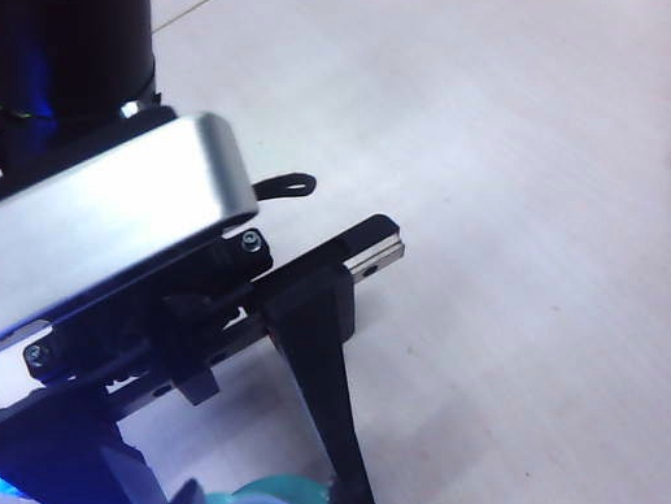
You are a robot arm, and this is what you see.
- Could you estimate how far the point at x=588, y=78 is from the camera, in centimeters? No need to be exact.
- 31 centimeters
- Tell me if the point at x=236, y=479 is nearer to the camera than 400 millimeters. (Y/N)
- Y
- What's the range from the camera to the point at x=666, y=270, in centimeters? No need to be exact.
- 24 centimeters
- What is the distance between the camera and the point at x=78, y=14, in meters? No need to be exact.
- 0.13 meters
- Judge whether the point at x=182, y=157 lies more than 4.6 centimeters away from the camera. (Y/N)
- Y
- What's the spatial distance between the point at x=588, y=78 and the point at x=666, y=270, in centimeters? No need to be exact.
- 12 centimeters
